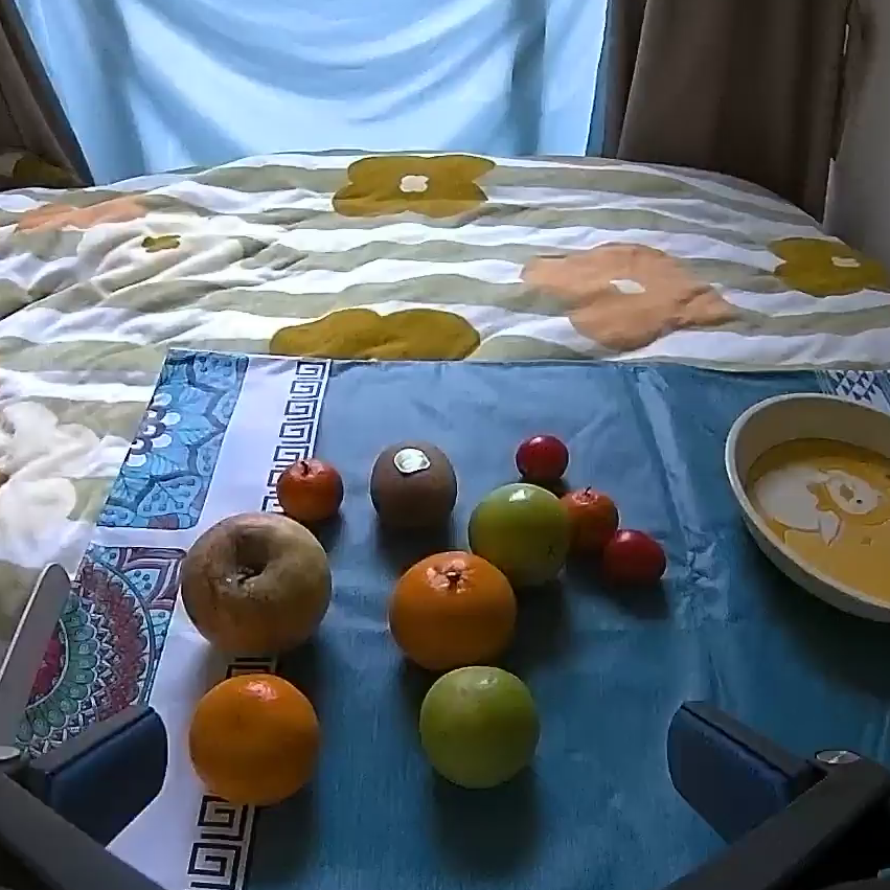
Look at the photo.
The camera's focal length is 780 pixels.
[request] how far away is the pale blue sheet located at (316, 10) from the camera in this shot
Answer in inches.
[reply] Approximately 55.1in.
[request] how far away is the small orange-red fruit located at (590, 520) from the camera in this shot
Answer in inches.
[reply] Approximately 16.9in.
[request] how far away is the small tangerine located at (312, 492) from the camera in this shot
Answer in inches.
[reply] Approximately 17.8in.
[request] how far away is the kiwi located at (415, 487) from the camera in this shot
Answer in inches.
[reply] Approximately 17.2in.
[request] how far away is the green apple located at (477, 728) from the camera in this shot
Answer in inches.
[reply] Approximately 12.6in.
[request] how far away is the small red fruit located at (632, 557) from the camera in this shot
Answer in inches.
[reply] Approximately 16.4in.
